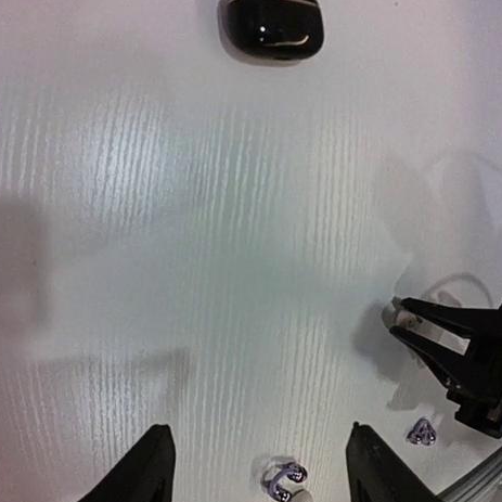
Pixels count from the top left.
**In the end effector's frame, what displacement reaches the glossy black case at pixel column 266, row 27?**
0.3 centimeters right, 12.0 centimeters up, 12.6 centimeters forward

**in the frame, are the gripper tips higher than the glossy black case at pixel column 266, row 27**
no

